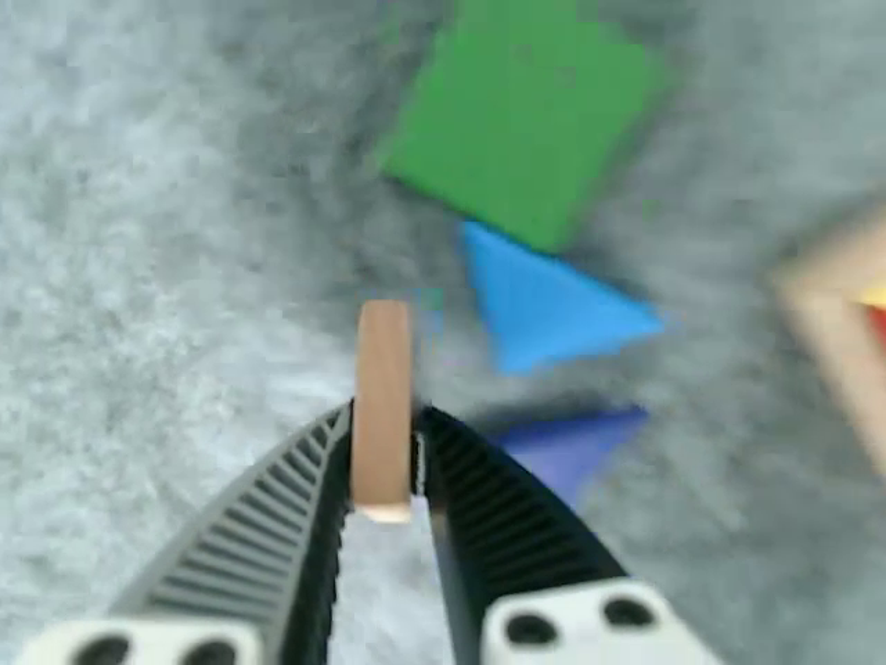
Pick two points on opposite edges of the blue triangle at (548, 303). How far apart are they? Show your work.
Real span ≈ 2.6 cm
Edge pixels: (517, 373), (567, 263)
Apparent span = √((567 − 517)² + (373 − 263)²) = 121 px
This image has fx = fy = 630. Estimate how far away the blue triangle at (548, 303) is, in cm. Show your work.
Distance from the camera = focal length × real span ÷ apparent span = 630 × 2.6 ÷ 121 = 13.5 cm
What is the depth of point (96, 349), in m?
0.143
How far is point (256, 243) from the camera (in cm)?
13.2
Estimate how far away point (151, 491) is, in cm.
16.0
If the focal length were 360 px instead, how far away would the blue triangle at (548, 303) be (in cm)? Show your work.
Distance from the camera = focal length × real span ÷ apparent span = 360 × 2.6 ÷ 121 = 7.7 cm
